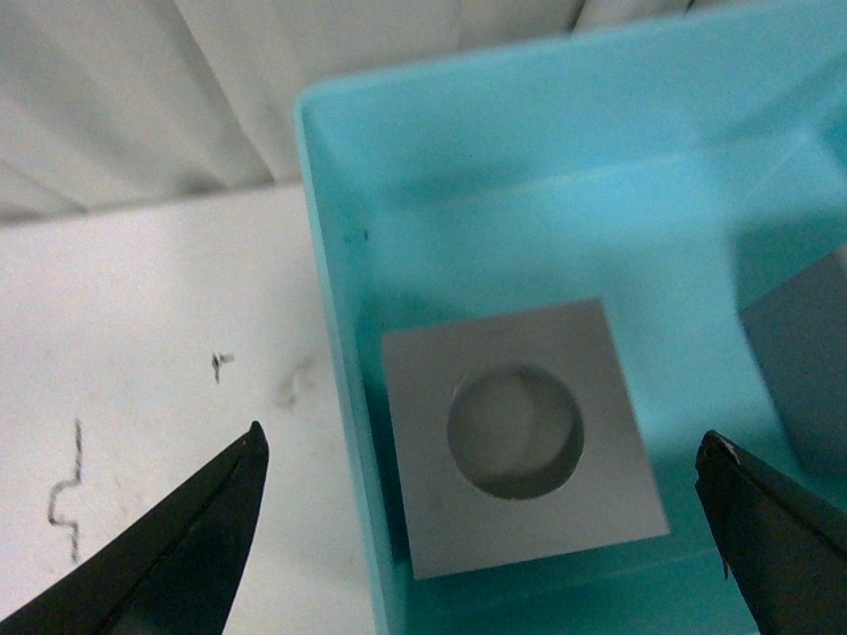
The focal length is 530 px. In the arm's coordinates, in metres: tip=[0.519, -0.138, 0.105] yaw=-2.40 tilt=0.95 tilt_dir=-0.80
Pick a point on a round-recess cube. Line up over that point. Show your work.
Round-recess cube: at (523, 438)
Spot straight below the gripper: (450, 494)
Error right in the image: about 0.029 m
Error up in the image: about 0.022 m
Image right, in the arm's axes = (cos(yaw), sin(yaw)) = (cos(-2.40), sin(-2.40)) = (-0.737, -0.675)
Image up, in the arm's axes = (-sin(yaw), cos(yaw)) = (0.675, -0.737)
Move = error right * image right + error up * image up = 0.029 * (-0.737, -0.675) + 0.022 * (0.675, -0.737) = (-0.007, -0.036) m
Goal = tip + move = (0.519, -0.138) + (-0.007, -0.036) = (0.512, -0.174) m
Distance to move = sqrt((-0.007)^2 + (-0.036)^2) = 0.037 m
Lined up before the move (within 0.02 m)? 0.037 >= 0.02, so no
